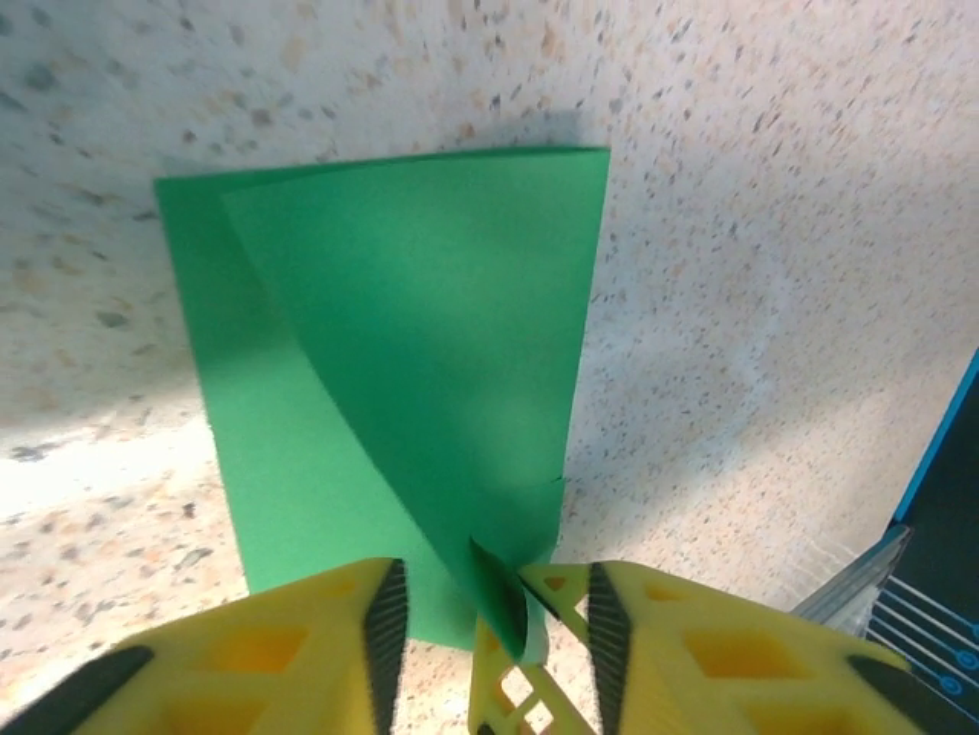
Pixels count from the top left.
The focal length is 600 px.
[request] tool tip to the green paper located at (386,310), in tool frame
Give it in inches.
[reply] Left by 0.9 inches / up by 1.1 inches / forward by 1.9 inches
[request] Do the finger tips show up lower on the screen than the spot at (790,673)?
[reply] No
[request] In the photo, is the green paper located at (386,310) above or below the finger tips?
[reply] Above
